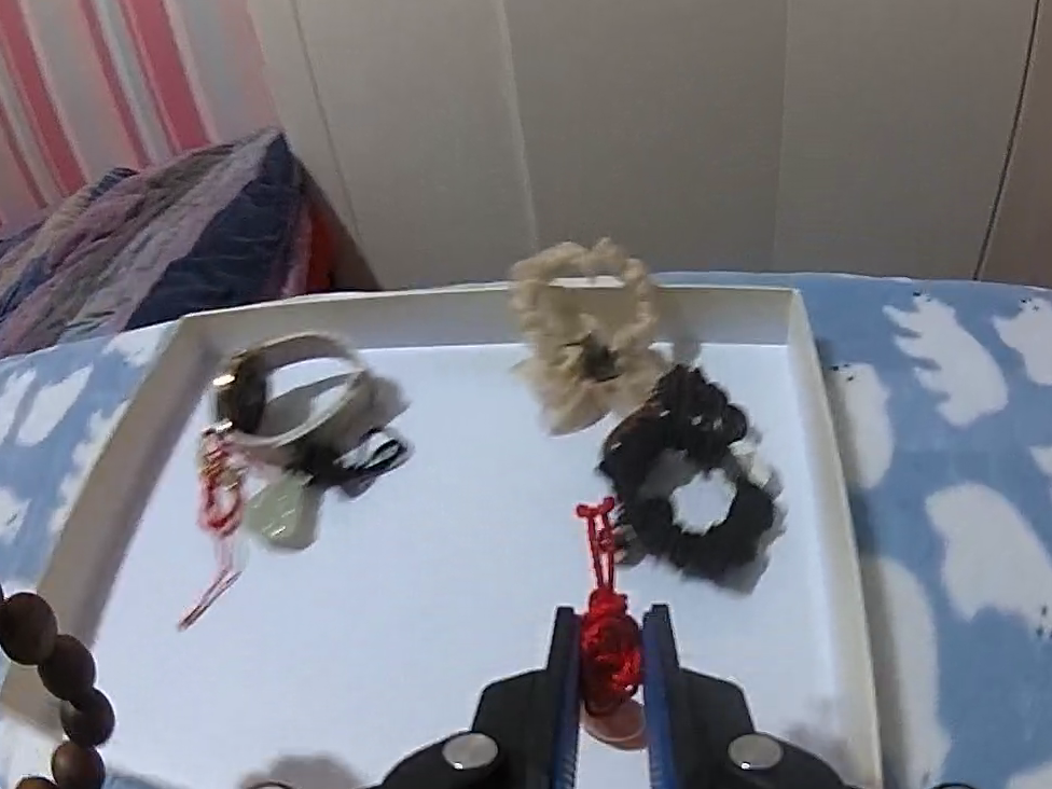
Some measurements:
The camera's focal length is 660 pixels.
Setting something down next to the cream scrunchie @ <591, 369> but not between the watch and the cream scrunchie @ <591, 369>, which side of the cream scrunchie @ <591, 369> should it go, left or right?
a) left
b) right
b)
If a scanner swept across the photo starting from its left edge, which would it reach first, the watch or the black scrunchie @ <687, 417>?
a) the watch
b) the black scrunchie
a)
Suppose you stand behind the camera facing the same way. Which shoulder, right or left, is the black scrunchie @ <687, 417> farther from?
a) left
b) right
a)
